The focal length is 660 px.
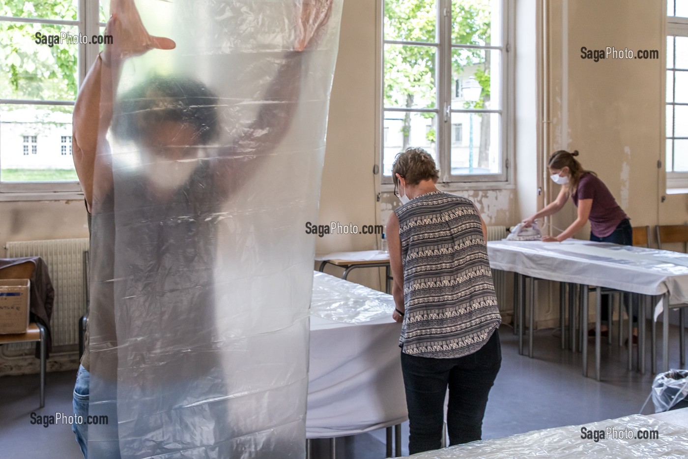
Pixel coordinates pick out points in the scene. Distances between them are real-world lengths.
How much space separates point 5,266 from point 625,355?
12.6 ft

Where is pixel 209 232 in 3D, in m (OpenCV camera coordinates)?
(-0.22, 0.00, 1.11)

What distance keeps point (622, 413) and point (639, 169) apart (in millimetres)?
2792

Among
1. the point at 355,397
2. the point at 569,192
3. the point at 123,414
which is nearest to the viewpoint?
the point at 123,414

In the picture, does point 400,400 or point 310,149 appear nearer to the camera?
point 310,149

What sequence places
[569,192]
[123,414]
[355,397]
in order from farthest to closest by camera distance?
[569,192] > [355,397] > [123,414]

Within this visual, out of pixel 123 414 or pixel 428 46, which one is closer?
pixel 123 414

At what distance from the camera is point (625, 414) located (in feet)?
10.5

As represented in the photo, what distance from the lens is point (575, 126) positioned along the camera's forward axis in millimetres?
5199

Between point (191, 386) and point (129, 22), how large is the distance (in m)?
0.60

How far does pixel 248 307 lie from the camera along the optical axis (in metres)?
1.15

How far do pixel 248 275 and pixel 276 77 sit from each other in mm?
342

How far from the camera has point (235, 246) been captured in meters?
1.13

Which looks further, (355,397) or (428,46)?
(428,46)

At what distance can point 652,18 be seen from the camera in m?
5.45

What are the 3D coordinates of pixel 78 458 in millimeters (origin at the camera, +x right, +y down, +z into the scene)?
(-1122, 965, 2801)

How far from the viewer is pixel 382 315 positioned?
2.27m

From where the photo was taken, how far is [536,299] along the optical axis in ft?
17.1

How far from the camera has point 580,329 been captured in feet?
15.1

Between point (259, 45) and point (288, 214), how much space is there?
0.96 feet

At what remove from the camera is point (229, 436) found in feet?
3.74

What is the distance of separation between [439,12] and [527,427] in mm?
3251

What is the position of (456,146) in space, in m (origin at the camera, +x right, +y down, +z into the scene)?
(0.89, -0.65, 5.22)
